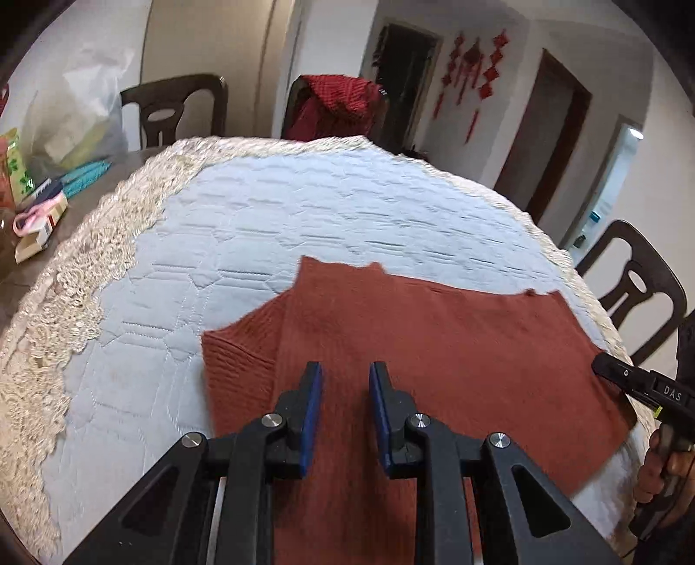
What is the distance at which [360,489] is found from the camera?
9.5 cm

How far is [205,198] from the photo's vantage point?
26.1 cm

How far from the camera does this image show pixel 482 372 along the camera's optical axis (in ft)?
0.517

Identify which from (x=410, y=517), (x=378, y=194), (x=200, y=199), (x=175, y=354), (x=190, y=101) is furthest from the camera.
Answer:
(x=190, y=101)

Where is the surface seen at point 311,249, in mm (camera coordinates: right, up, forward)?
(-28, 43, 230)

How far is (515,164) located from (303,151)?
3.139 meters

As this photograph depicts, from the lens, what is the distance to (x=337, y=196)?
1.028ft

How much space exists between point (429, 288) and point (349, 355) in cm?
10.2

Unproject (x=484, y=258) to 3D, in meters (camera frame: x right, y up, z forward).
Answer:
(0.169, 0.049, 0.289)

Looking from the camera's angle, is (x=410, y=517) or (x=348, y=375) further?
(x=348, y=375)

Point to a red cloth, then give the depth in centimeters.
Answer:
[339, 104], 76.6 centimeters

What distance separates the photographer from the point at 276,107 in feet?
2.709

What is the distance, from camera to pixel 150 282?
16.6 centimetres

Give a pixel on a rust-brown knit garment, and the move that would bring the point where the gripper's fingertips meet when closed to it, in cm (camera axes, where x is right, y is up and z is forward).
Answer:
(433, 347), offset (5.8, 0.3, 3.4)

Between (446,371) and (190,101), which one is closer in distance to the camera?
(446,371)

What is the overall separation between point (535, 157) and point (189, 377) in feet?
11.217

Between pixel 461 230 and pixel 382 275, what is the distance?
19.3 cm

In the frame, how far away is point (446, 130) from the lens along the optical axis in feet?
7.932

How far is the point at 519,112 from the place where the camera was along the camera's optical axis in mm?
1481
